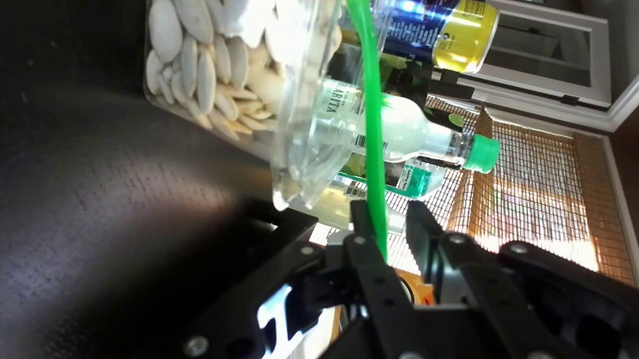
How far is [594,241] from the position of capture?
1488 millimetres

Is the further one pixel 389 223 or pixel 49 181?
pixel 389 223

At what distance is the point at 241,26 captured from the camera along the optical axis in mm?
107

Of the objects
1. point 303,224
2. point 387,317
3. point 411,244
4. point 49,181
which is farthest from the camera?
point 303,224

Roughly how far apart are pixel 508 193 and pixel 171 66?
177.3cm

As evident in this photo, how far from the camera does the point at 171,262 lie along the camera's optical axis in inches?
7.52

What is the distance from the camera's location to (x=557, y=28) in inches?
91.99

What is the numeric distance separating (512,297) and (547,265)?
0.096 ft

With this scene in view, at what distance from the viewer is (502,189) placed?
5.447 ft

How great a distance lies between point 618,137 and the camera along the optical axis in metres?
1.803

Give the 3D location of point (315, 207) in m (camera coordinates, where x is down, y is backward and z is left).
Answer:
(0.025, -0.360, 0.007)

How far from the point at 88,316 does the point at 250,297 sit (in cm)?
8.5

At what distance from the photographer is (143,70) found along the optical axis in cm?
13.0

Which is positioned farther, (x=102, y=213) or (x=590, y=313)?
(x=102, y=213)

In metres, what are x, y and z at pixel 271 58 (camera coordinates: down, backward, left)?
(-0.042, -0.123, 0.017)

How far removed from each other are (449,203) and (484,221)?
16.5 centimetres

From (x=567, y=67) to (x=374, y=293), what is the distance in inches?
101.32

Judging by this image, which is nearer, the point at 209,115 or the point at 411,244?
the point at 209,115

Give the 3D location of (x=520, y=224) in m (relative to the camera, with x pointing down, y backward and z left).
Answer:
(0.178, -1.556, -0.842)

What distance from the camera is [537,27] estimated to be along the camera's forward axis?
2.422m

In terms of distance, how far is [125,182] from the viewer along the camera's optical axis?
13.8 cm

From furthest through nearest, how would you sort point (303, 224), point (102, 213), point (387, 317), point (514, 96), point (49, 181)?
1. point (514, 96)
2. point (303, 224)
3. point (102, 213)
4. point (49, 181)
5. point (387, 317)

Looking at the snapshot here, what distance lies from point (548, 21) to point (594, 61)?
1.659 ft
